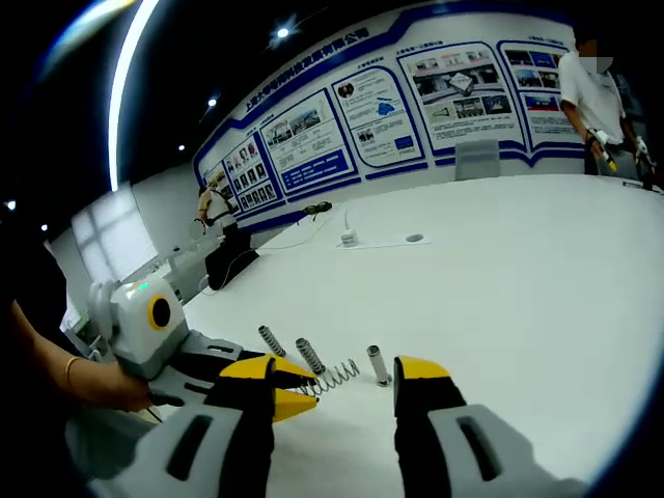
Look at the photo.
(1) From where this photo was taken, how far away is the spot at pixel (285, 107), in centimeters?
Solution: 219.4
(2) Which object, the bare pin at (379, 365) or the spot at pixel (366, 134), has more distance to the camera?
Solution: spot at pixel (366, 134)
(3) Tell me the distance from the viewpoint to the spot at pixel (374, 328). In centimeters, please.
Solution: 28.5
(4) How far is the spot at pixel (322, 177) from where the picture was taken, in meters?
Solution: 2.557
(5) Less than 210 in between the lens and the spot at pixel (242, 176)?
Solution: yes
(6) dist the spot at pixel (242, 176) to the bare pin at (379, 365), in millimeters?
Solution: 3706
